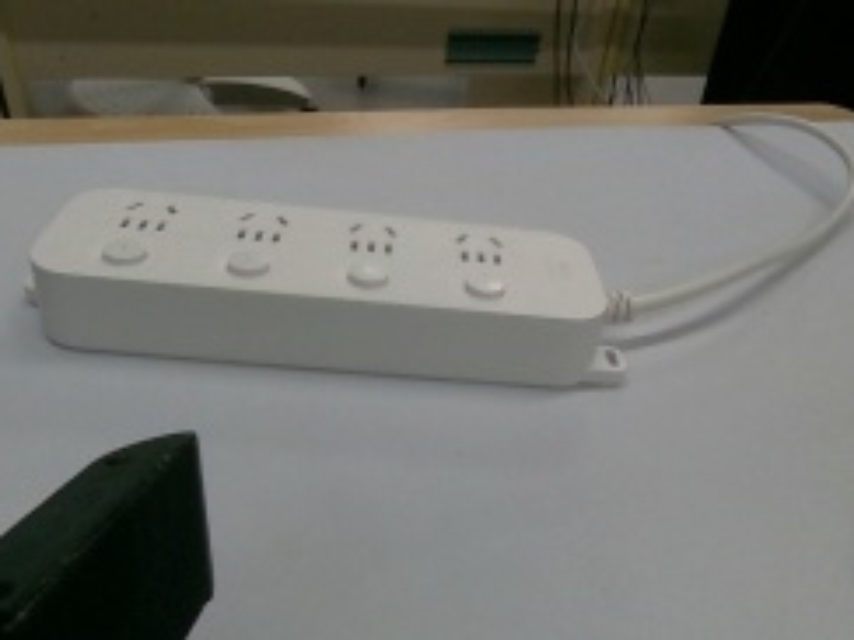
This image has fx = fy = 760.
[request] Sliding the camera sideways to centre the power strip @ (176,274), which way should it move, right or left?
Options: right | left
[reply] left
[request] If something struck the round button @ (124,253) on its left as seen in the photo, would the round button @ (124,253) move toward the edge or the middle of the frame?
Options: the middle | the edge
[reply] the middle
